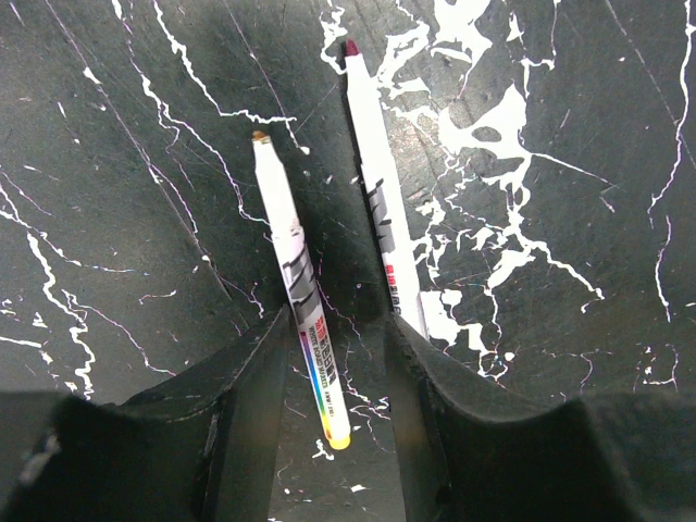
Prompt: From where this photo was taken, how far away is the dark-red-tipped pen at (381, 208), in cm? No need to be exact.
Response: 13 cm

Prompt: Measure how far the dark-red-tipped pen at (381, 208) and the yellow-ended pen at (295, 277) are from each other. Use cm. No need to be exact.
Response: 4 cm

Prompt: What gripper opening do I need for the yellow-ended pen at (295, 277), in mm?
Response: 10 mm

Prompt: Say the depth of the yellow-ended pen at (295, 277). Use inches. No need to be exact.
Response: 5 in

